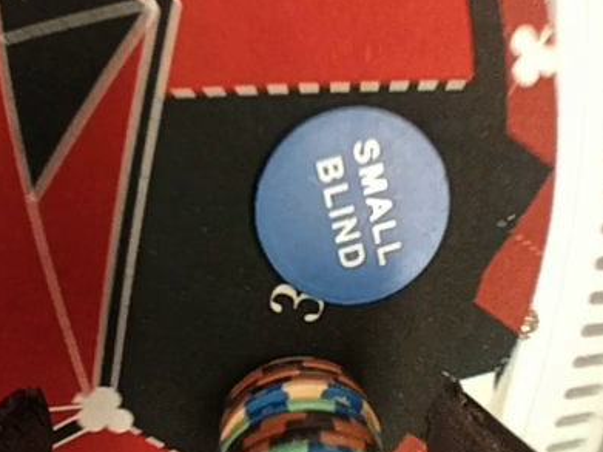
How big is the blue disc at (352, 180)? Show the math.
True size ≈ 4.8 cm
Opposite edges: (352, 107), (352, 303)
Size in pixels = 303 - 107 = 196 px
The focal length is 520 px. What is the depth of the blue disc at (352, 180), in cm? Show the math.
Depth = focal length × true size / size in pixels = 520 × 4.8 / 196 = 12.7 cm
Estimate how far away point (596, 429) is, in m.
0.134
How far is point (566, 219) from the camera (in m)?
0.129
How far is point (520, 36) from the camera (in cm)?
11.9
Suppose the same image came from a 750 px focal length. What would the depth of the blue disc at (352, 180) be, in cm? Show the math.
Depth = focal length × true size / size in pixels = 750 × 4.8 / 196 = 18.4 cm
